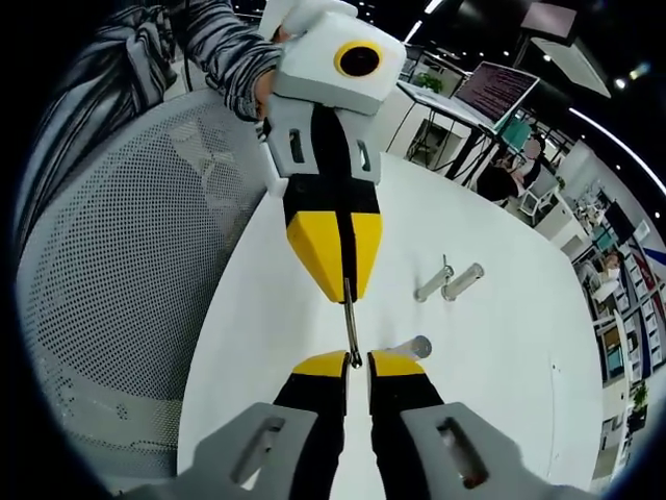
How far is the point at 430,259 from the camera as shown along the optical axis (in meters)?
0.31

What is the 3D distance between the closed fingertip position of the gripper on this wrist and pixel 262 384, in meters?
0.10

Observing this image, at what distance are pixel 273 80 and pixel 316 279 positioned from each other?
130 mm

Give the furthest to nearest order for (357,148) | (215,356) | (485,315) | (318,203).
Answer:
(485,315) > (215,356) > (357,148) > (318,203)

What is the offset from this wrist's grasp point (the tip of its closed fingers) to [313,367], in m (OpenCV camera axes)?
(-0.018, -0.012, -0.037)

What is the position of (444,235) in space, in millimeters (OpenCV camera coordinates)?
(171, -32, 355)

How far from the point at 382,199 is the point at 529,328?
14.65 inches

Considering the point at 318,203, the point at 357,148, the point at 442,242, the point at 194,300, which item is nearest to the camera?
the point at 318,203

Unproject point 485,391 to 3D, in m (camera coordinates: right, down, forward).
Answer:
(0.180, 0.177, 0.202)

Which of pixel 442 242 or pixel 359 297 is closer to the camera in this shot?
pixel 359 297

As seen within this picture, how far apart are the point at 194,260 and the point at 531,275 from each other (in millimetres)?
646

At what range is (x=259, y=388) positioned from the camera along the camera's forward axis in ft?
0.51

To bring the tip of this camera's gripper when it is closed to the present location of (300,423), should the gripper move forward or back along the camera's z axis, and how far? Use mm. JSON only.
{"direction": "back", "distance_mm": 79}

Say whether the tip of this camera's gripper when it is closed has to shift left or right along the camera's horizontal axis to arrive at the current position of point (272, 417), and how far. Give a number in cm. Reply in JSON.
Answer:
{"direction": "left", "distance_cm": 2.5}

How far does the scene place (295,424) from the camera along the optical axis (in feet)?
0.15

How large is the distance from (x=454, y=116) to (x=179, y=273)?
0.61 meters

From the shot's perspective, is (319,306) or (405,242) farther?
(405,242)

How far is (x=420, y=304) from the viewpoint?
0.26 meters

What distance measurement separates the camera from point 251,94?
5.40 inches

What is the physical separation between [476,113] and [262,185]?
0.64 meters

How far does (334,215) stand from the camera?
10.9cm

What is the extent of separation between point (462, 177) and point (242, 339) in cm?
212.6

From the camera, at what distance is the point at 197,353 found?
0.15 m

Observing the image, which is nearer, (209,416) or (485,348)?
(209,416)

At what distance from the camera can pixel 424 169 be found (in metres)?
0.50

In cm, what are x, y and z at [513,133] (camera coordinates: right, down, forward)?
(126.6, -91.3, 111.2)

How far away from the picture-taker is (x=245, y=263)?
8.80 inches
